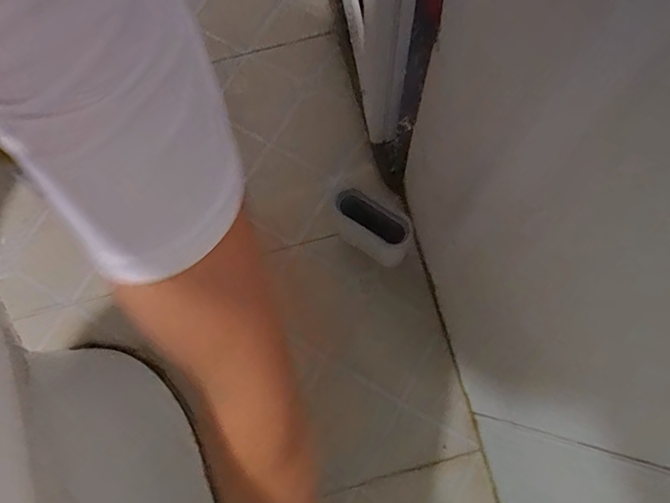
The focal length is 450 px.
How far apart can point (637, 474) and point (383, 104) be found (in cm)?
39.6

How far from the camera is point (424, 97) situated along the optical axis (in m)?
0.403

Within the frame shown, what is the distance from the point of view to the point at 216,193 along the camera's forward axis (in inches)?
8.40

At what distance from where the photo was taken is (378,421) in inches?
20.74

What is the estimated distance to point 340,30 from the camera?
24.70 inches

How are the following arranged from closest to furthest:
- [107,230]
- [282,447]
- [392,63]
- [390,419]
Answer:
[107,230], [282,447], [392,63], [390,419]

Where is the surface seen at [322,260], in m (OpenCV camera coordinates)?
(-0.015, 0.013, 0.571)

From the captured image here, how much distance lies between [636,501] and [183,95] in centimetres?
29.0

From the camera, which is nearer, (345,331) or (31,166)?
(31,166)

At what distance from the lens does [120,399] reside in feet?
1.669

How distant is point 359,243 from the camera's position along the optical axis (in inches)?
22.31

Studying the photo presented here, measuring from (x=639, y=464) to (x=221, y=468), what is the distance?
42.8 cm

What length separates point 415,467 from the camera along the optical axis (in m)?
0.511

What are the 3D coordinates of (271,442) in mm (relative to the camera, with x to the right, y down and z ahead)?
(-37, 113, 263)

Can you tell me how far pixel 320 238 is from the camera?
578mm

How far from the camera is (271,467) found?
0.885 ft

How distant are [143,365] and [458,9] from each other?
49.4 cm

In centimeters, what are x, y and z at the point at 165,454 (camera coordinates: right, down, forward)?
(-18.8, 22.5, 49.7)

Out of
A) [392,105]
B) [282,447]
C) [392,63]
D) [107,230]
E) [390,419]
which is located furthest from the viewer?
[390,419]

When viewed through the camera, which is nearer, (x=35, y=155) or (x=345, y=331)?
(x=35, y=155)

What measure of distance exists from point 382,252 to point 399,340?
108 millimetres

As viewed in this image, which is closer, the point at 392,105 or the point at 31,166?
the point at 31,166

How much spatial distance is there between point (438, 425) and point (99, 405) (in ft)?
1.248
